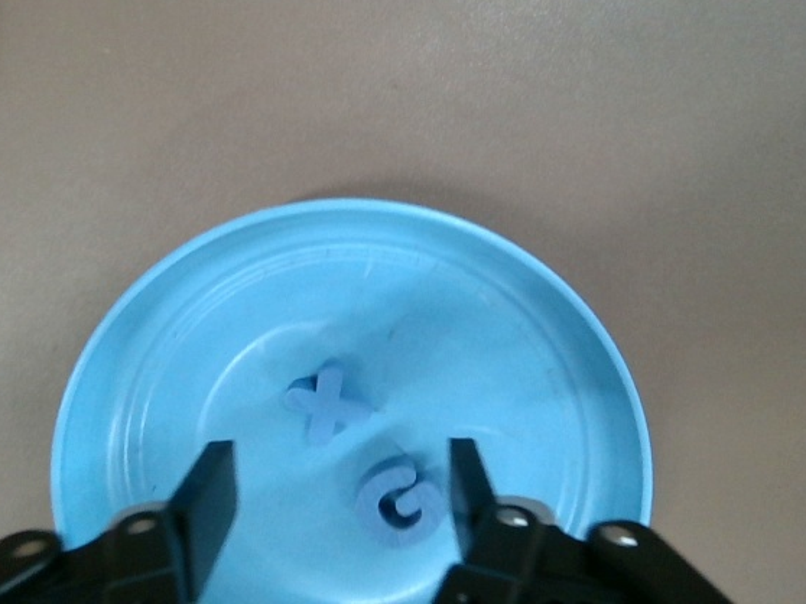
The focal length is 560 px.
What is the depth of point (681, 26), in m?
0.187
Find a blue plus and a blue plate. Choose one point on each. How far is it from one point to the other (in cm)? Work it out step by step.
Blue plus: at (321, 400), depth ≈ 19.5 cm
Blue plate: at (449, 335), depth ≈ 19.4 cm
Difference across the image ≈ 5.0 cm
Depth difference = 19.5 − 19.4 = 0.1 cm
Straight-line distance = √(difference across the image² + depth difference²) = √(5.0² + 0.1²) = 5.0 cm
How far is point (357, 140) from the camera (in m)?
0.193
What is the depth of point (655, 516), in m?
0.213
